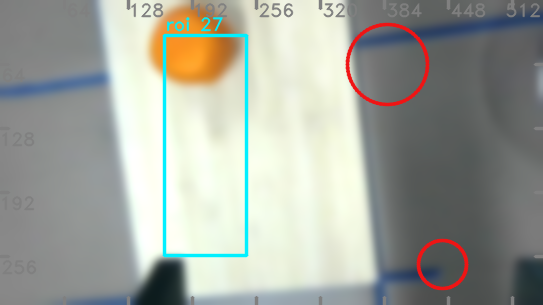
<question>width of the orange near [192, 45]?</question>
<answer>7.1 cm</answer>
